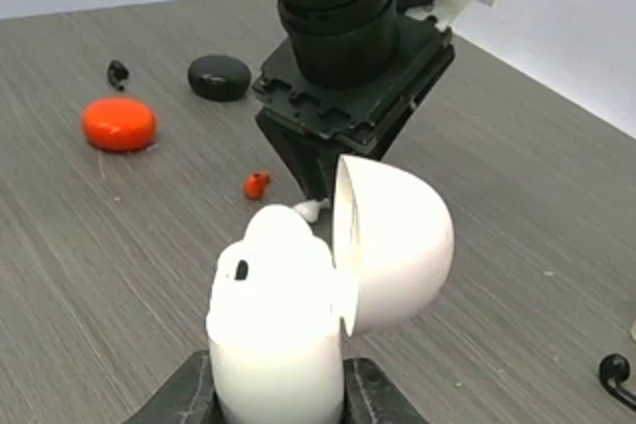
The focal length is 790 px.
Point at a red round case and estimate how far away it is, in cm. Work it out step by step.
Position in the image: (121, 121)
Opposite edges: (81, 125), (157, 125)
Size in pixels = 157 - 81 = 76 px
Actual size: about 4.9 cm
Distance = focal length * actual size / size in pixels = 790 * 4.9 / 76 = 50.9 cm
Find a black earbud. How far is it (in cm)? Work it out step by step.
Position in the image: (615, 371)
Opposite edges: (607, 354), (629, 408)
Size in pixels = sqrt((629 - 607)^2 + (408 - 354)^2) = 58 px
Actual size: about 2.9 cm
Distance = focal length * actual size / size in pixels = 790 * 2.9 / 58 = 39.5 cm
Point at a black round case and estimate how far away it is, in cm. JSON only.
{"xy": [221, 79], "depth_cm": 58.8}
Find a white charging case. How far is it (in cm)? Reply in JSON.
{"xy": [281, 325], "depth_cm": 11.5}
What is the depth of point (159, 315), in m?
0.405
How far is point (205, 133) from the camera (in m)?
0.558
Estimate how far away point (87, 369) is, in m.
0.370
